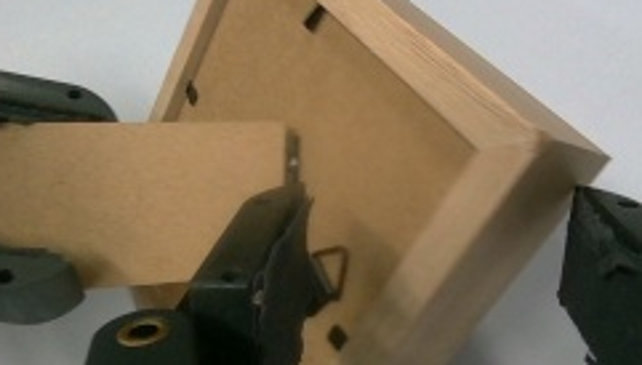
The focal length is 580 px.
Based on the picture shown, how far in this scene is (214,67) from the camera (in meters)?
0.17

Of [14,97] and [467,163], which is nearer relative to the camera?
[467,163]

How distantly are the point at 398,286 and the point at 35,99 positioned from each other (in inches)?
3.90

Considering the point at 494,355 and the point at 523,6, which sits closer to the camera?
the point at 494,355

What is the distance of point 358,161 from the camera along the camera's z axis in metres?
0.12

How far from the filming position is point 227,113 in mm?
161

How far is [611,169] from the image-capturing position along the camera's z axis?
182 millimetres

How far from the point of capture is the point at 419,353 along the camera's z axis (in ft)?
0.37

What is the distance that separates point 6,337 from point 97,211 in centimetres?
11.6

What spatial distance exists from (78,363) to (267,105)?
0.12 metres

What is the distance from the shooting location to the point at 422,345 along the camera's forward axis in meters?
0.11

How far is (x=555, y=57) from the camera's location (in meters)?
0.22

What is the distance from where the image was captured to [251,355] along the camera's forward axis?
2.79 inches

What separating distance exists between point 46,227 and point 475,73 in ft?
0.33

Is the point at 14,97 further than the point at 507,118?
Yes

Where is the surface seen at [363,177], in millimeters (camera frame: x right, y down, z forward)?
(9, -1, 122)

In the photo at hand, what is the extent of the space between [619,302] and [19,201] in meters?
0.13

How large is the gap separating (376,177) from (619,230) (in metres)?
0.05

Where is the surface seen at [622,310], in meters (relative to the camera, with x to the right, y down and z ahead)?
(0.041, 0.017, 0.075)

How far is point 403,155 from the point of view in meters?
0.11

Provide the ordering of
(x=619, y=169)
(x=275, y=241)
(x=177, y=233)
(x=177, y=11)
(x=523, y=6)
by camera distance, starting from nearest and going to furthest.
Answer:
(x=275, y=241) < (x=177, y=233) < (x=619, y=169) < (x=523, y=6) < (x=177, y=11)

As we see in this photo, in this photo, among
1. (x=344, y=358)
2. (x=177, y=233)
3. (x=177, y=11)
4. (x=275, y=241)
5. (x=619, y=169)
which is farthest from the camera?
(x=177, y=11)

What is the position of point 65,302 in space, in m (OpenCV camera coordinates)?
(-0.054, 0.026, 0.128)
